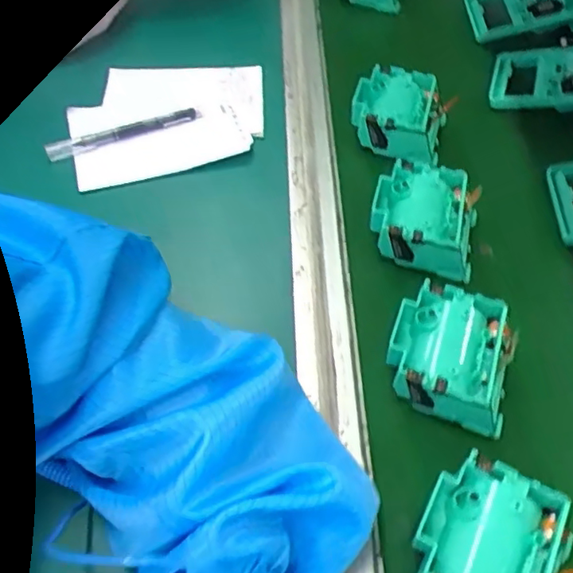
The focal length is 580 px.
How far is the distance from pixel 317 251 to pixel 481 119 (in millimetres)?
248

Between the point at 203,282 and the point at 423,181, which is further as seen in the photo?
the point at 203,282

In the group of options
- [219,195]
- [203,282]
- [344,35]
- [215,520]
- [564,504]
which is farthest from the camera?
[344,35]

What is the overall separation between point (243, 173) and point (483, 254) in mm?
212

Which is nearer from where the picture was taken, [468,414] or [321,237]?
[468,414]

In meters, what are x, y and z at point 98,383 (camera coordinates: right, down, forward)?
(-0.093, 0.048, 0.289)

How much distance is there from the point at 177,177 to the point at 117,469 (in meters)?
0.275

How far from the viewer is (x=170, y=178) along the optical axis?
49.8 cm

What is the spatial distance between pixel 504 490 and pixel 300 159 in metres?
0.319

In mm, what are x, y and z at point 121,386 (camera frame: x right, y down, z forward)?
(-83, 50, 292)

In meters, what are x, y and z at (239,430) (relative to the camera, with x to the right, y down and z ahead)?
(-0.024, 0.073, 0.293)

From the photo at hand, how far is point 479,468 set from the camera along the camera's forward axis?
0.313 metres

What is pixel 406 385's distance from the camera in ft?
1.179

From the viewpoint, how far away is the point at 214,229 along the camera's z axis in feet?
1.717

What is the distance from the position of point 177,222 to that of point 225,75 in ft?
0.565

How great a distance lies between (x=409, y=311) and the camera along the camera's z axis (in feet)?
1.239

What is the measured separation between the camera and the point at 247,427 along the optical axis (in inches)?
11.71

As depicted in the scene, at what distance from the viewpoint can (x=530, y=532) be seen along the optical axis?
293 mm

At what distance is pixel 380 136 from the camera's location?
1.638ft

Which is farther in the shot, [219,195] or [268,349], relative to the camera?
[219,195]

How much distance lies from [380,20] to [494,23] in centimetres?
14.7

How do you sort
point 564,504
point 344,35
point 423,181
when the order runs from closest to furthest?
point 564,504 < point 423,181 < point 344,35

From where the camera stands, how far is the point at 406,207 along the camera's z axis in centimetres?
43.7
